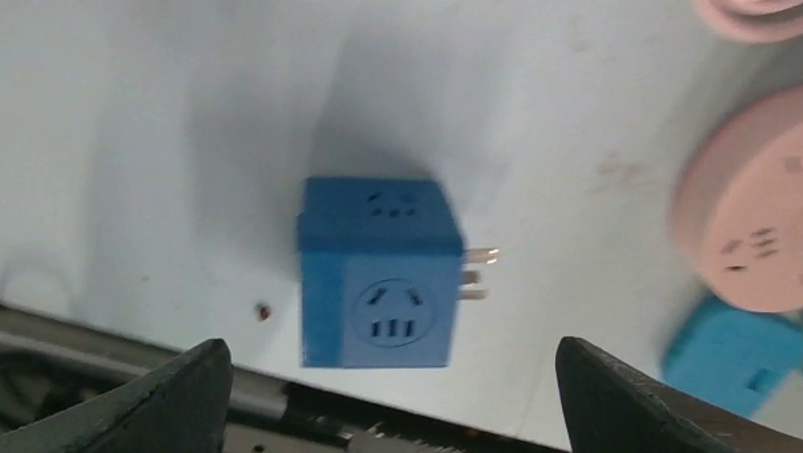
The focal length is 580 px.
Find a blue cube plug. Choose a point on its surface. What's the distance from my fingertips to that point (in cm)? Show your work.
Where the fingertips would meet: pixel (391, 352), depth ≈ 14.9 cm
Blue cube plug: pixel (734, 353), depth ≈ 29.6 cm
Ahead = object depth − fingertip depth = 29.6 − 14.9 = 14.7 cm
Right of the fingertips ≈ 17.5 cm
Down from the fingertips ≈ 1.8 cm
Distance = √(ahead² + right² + down²) = √(14.7² + 17.5² + 1.8²) = 22.9 cm
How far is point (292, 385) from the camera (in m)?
0.311
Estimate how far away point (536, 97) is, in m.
0.236
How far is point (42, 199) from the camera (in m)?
0.238
